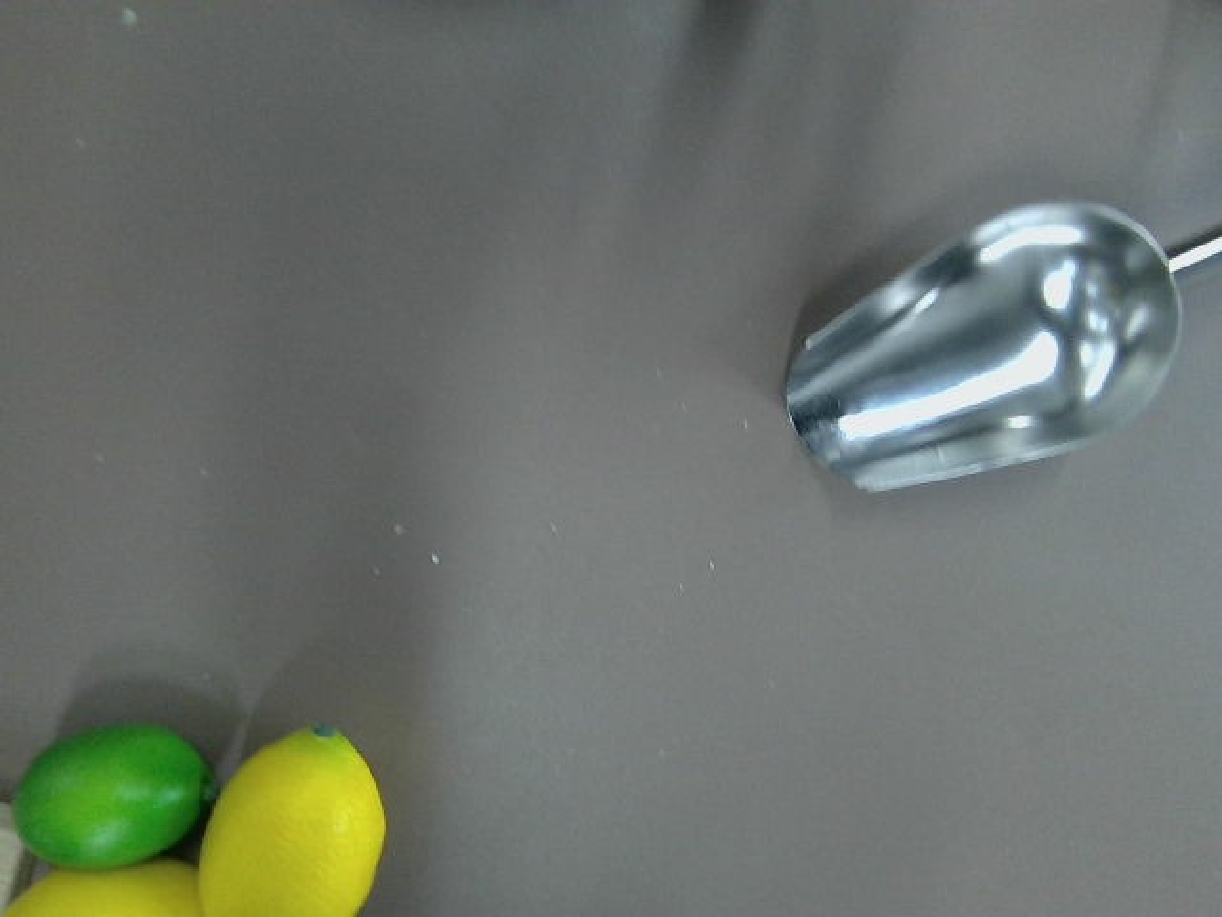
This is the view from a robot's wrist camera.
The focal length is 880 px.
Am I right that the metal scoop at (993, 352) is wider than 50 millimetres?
Yes
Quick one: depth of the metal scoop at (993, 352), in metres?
0.351 metres
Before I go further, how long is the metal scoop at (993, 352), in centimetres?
15.3 centimetres
